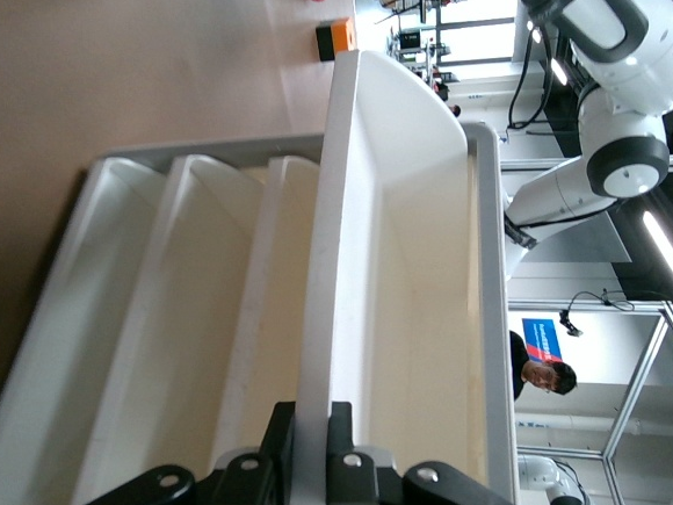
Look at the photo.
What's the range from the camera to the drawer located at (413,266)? 12.4 in
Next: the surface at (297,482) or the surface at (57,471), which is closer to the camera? The surface at (297,482)
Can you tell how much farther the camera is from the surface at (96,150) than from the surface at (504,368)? 5.1 in
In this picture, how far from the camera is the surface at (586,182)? 27.9 in
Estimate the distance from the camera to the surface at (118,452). 9.5 in
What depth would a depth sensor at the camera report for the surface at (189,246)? 11.8 in
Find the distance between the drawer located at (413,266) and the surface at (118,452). 8.3 in
